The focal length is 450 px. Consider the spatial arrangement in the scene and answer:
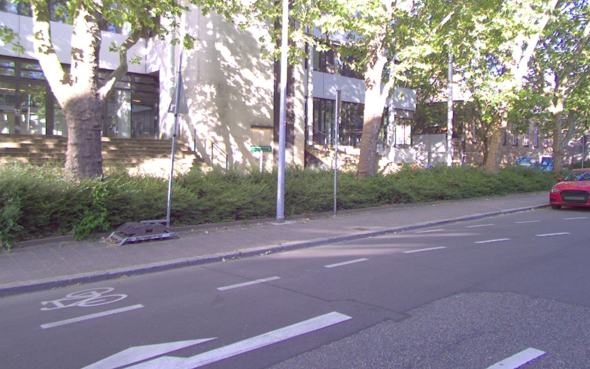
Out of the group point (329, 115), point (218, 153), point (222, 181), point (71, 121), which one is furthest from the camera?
point (329, 115)

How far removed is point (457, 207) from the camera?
14.4 m

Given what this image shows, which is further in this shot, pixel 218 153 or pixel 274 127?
pixel 274 127

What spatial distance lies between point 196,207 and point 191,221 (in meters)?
0.37

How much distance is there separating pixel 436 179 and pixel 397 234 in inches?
313

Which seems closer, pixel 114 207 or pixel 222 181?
pixel 114 207

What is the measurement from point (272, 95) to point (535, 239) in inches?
549

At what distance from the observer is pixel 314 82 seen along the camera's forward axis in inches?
1159

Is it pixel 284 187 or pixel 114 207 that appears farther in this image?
pixel 284 187

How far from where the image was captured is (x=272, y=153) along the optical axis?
21.0m

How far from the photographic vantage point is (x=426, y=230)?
34.9 ft

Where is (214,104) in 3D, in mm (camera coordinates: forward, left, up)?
(18820, 3456, 3300)

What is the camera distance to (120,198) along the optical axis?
820 cm

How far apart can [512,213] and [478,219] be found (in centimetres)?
217

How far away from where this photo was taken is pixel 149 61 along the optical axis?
21.2 metres

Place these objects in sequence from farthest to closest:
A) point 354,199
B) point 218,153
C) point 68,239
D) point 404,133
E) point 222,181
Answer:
point 404,133, point 218,153, point 354,199, point 222,181, point 68,239

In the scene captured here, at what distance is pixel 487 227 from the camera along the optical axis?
35.8ft

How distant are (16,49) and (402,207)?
36.8 feet

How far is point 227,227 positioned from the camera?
9520 millimetres

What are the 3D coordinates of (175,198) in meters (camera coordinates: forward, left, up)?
(9.25, 2.50, -0.28)

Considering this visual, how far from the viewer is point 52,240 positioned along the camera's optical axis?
7.33 metres

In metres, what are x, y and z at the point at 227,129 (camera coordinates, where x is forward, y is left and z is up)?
(19.20, 2.93, 2.28)

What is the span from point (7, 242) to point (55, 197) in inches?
39.2
